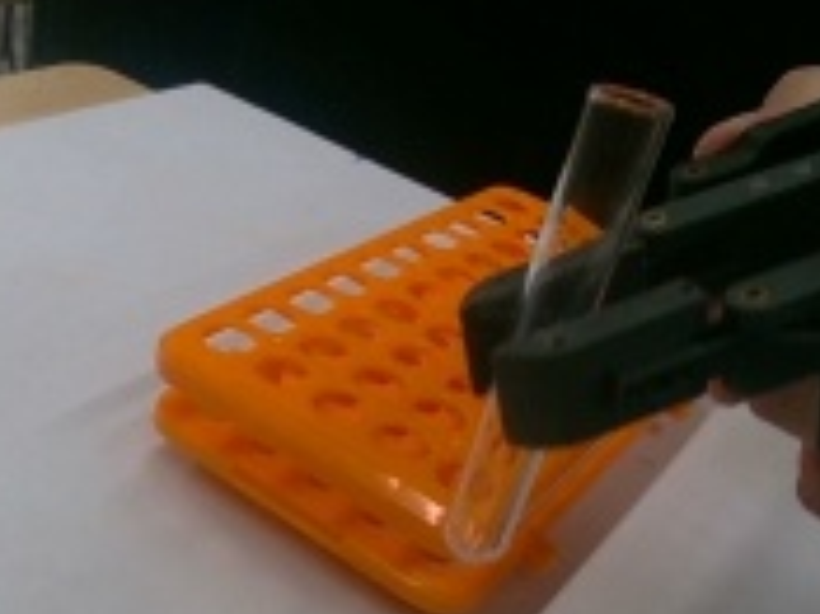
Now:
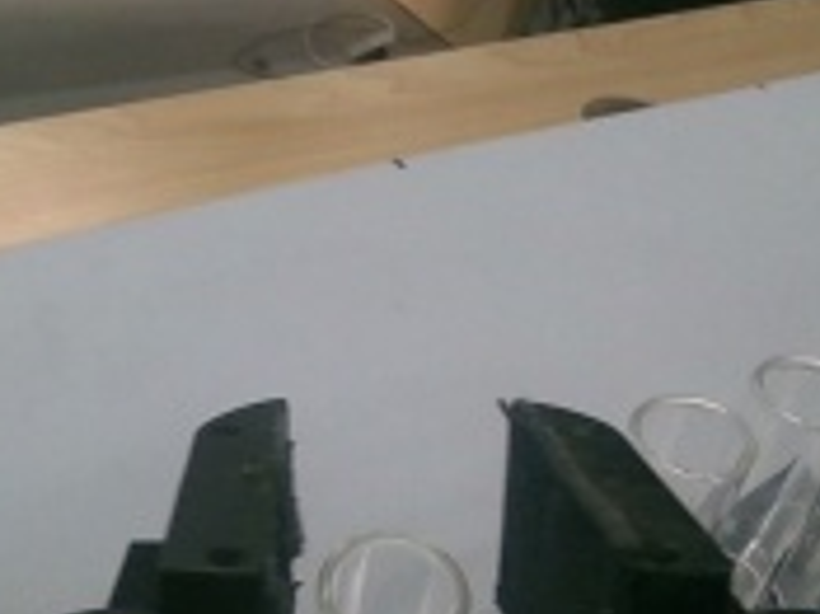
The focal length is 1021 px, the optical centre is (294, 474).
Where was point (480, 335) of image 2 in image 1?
out of view
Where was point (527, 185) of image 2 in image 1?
out of view
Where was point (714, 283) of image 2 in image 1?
out of view
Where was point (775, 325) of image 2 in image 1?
out of view
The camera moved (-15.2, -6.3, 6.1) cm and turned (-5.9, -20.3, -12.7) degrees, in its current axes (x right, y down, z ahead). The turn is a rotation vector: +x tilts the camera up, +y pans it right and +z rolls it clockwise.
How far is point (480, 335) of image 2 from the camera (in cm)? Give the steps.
In image 1: out of view, so can't triangulate
Depth ≈ 31.4 cm
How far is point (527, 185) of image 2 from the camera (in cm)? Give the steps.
In image 1: out of view, so can't triangulate
Depth ≈ 37.7 cm
